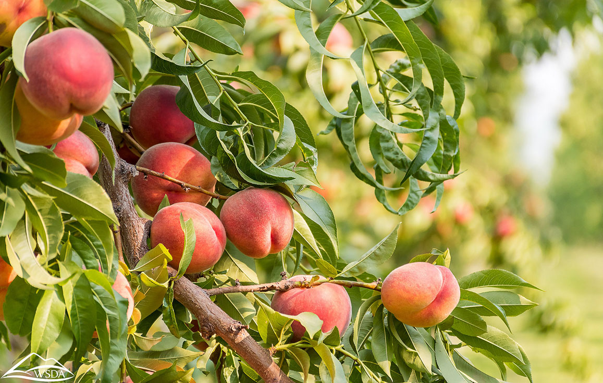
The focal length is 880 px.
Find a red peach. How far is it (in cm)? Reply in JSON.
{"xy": [176, 169], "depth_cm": 85.6}
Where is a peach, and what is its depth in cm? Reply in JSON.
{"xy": [67, 73], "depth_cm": 61.1}
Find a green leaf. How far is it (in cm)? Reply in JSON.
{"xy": [493, 280], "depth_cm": 87.1}
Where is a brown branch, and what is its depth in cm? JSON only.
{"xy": [292, 285], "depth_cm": 85.0}
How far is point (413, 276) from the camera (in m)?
0.815
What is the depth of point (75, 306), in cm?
67.0
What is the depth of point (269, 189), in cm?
83.1
